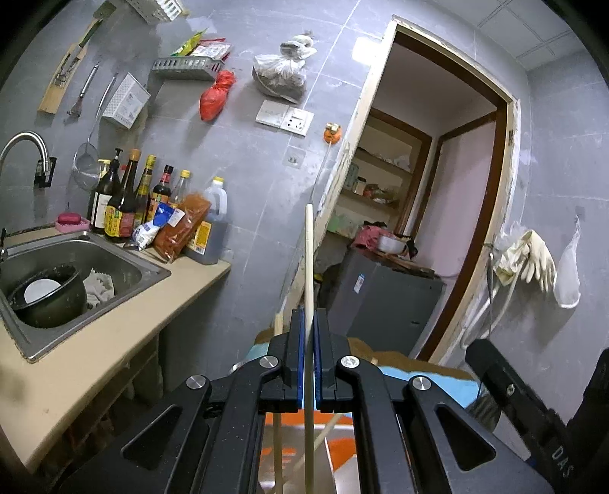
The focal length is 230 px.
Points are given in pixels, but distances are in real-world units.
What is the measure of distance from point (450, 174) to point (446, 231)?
49.1 cm

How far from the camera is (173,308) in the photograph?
381mm

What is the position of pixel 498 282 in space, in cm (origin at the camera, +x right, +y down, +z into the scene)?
(75.4, 10.2, 68.6)

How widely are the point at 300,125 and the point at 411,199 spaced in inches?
62.58

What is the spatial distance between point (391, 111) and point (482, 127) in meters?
0.92

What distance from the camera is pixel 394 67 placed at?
1.33 metres

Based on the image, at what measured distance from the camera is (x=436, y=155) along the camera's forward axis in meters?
1.73

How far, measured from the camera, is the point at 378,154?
6.314 feet

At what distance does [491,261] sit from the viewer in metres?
0.74

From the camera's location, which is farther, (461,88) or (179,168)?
(461,88)

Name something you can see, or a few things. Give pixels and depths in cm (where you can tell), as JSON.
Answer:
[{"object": "dark pot", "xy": [50, 300]}, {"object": "pale wooden chopstick", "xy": [309, 258], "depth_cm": 13.7}, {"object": "doorway", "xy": [438, 190], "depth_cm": 162.1}, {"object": "grey cabinet", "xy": [385, 300], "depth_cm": 116.9}, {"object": "steel sink", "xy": [126, 266], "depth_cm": 46.1}, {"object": "counter", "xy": [114, 334], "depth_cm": 24.1}]

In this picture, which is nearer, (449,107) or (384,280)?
(384,280)

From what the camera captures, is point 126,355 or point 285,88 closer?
point 126,355

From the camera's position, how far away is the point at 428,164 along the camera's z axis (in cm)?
182.7

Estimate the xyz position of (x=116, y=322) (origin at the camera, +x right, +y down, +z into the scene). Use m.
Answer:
(-0.295, 0.103, 0.263)

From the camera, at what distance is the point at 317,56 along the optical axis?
60.1cm

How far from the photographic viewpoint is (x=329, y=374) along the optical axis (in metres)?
0.08

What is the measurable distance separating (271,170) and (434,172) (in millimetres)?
1680
